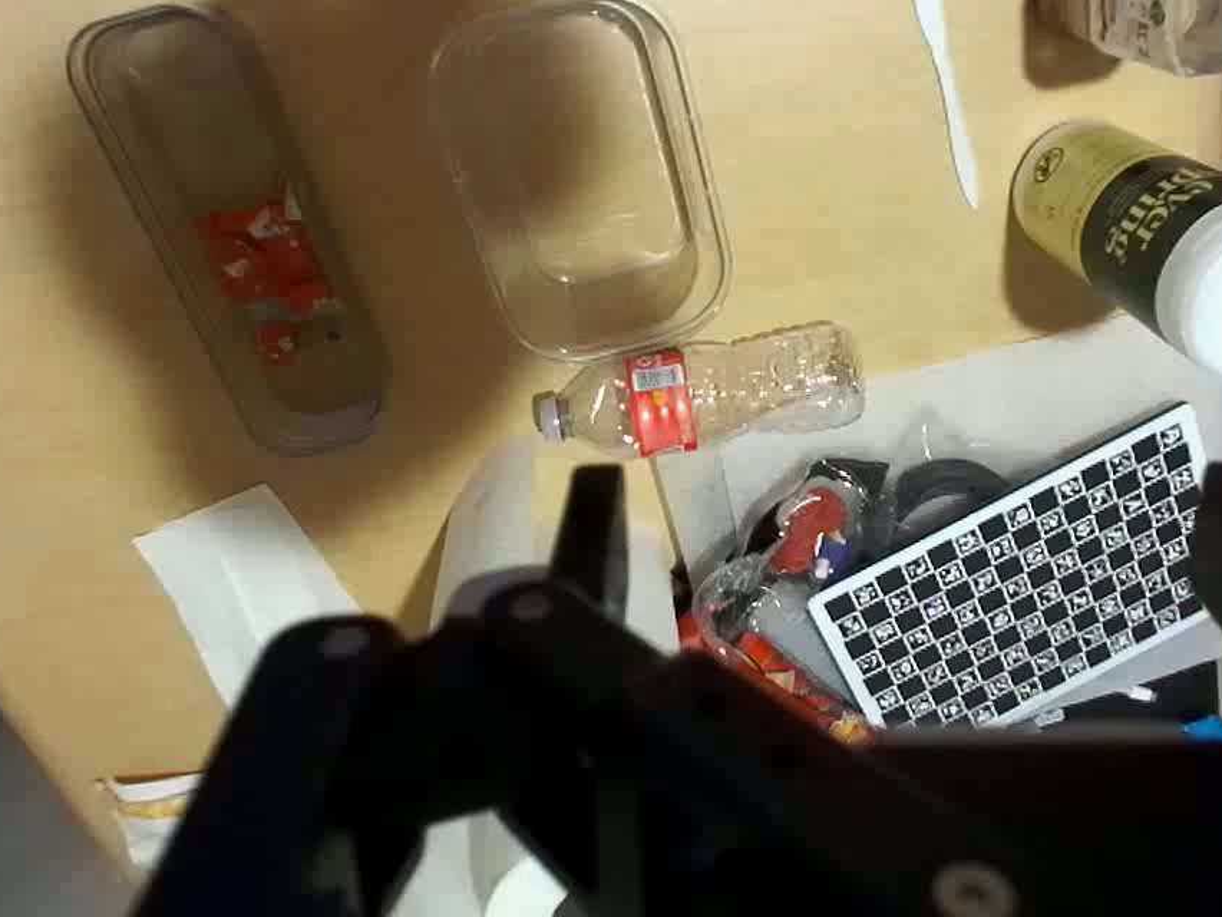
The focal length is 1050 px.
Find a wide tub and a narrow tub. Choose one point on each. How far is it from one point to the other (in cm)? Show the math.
Wide tub: at (585, 171), depth ≈ 62.2 cm
Narrow tub: at (171, 122), depth ≈ 58.1 cm
Gap across the image ≈ 22.4 cm
Depth gap = 62.2 - 58.1 = 4.1 cm
Total distance = √(gap across the image² + depth gap²) = √(22.4² + 4.1²) = 22.8 cm
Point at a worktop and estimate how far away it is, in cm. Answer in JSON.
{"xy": [802, 127], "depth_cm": 62.8}
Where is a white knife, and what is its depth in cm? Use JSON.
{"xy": [947, 71], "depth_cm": 62.5}
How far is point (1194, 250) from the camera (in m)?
0.481
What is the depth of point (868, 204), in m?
0.655
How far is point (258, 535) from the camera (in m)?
0.702
